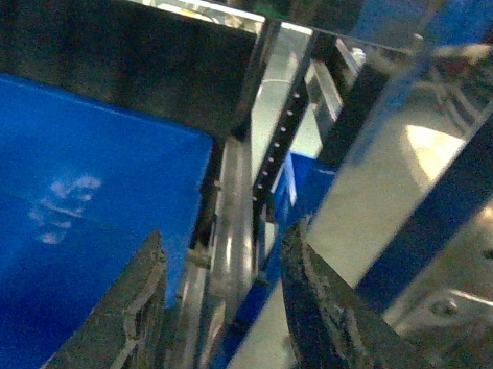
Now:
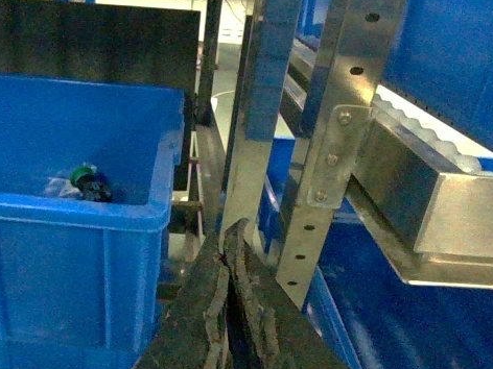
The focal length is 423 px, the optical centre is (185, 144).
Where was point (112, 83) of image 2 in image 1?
[125, 113]
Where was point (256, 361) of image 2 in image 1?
on the gripper
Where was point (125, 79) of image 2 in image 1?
[142, 106]
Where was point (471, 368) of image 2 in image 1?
out of view
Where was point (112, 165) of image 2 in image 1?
[108, 204]
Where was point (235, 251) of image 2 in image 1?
on the gripper
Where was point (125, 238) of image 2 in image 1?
out of view
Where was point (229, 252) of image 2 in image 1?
on the gripper
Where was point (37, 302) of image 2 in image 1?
out of view
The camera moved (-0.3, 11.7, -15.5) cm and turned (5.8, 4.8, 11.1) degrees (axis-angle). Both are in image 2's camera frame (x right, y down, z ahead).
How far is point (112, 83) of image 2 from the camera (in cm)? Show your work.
In image 1: (125, 113)
Lens distortion: small
Corrected for the turn = (125, 113) rotated by (-5.8, -4.8, -11.1) degrees = (88, 171)
Parallax in y = 171 − 83 = 88 px
Pixels from centre = 171 − 144 = 27 px
Depth = (focal length × move down − pixels from centre × move ahead) / parallax = (423 × 11.7 − 27 × (-15.5)) / 88 = (4949.1 − (-418.5)) / 88 = 5367.6 / 88 = 61.0 cm
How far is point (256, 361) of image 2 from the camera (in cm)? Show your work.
In image 1: it moves with the camera, so can't triangulate
Depth ≈ 7.0 cm
